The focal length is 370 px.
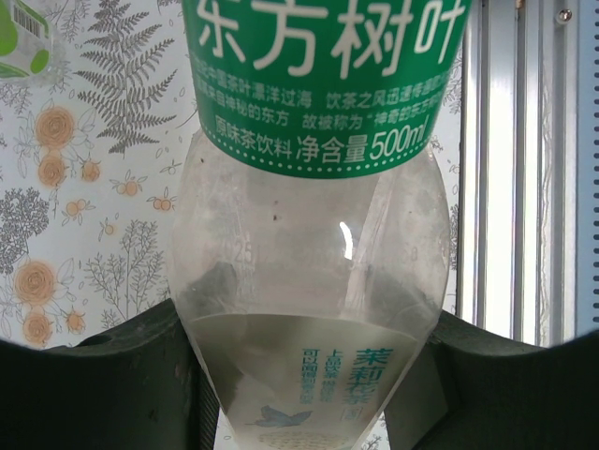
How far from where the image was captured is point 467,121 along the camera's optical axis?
12.15 inches

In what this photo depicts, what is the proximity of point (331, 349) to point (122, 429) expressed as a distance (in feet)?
0.131

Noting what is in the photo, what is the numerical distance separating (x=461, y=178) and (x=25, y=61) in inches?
15.07

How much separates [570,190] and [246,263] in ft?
1.085

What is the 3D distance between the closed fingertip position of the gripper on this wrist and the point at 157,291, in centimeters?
22.1

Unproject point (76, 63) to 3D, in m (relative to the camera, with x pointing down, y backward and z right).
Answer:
(-0.155, -0.346, -0.209)

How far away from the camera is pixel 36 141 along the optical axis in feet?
1.136

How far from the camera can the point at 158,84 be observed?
1.105 ft

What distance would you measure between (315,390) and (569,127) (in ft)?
1.090

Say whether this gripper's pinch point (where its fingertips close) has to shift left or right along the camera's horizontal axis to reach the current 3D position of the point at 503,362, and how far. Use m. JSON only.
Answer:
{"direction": "right", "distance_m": 0.024}

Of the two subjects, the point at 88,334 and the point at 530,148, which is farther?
the point at 88,334

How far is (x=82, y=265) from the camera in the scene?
13.21 inches

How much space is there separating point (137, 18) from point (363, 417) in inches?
15.17

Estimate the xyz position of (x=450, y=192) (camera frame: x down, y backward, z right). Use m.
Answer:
(-0.028, -0.307, 0.130)

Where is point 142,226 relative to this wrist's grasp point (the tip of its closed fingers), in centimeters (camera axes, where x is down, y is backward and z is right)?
(-1.8, -18.2, -14.0)

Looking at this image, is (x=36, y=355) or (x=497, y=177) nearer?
(x=36, y=355)

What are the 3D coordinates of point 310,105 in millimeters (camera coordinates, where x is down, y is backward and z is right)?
(-16, -49, 2)

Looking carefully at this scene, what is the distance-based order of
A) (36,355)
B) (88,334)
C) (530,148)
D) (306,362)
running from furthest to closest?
(88,334)
(530,148)
(306,362)
(36,355)

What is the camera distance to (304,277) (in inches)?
2.59

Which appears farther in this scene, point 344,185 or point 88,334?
point 88,334

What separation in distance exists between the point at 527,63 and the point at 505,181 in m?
0.102

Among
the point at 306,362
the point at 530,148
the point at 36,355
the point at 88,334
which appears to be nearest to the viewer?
the point at 36,355

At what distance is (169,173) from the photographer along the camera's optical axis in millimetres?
332

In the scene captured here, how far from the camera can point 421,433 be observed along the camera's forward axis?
76 mm

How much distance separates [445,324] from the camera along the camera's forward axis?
3.32 inches

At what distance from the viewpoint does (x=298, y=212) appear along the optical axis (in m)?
0.062

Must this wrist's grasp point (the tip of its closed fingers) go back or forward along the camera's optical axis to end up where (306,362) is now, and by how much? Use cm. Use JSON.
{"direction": "back", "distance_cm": 7.4}
